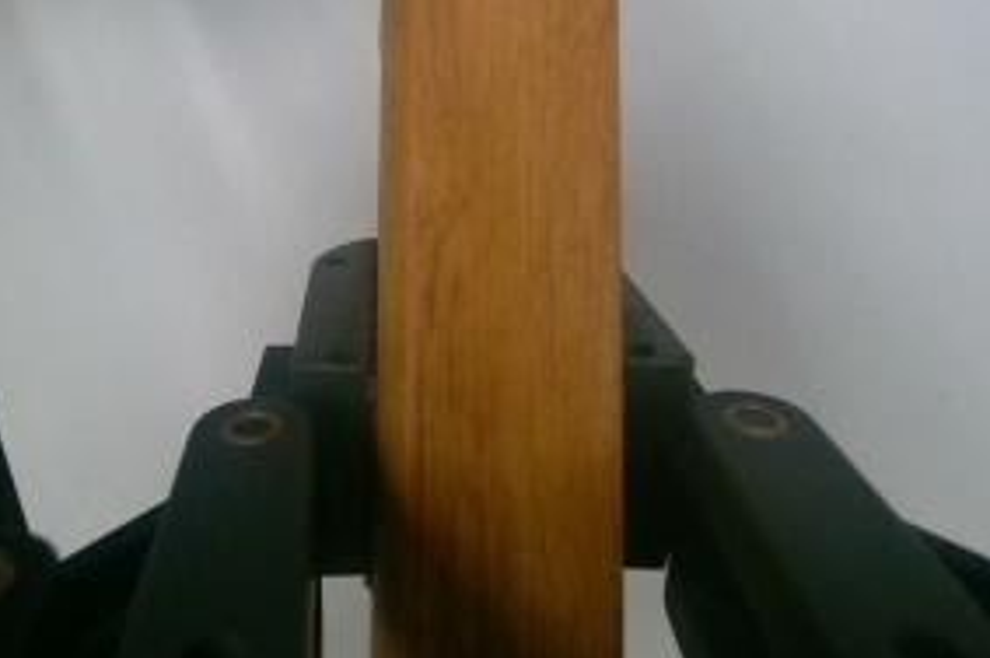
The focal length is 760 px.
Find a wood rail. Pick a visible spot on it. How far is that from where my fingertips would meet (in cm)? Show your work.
Where the fingertips would meet: pixel (450, 289), depth ≈ 11.2 cm
Wood rail: pixel (498, 330), depth ≈ 7.0 cm
Forward = object depth - fingertip depth = 7.0 - 11.2 = -4.2 cm
Right of the fingertips ≈ 0.1 cm
Down from the fingertips ≈ 0.1 cm
Straight-line distance = sqrt(forward^2 + right^2 + down^2) = sqrt((-4.2)^2 + 0.1^2 + 0.1^2) = 4.2 cm
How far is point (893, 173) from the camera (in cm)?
21.2
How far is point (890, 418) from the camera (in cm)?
20.3
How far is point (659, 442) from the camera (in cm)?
7.8
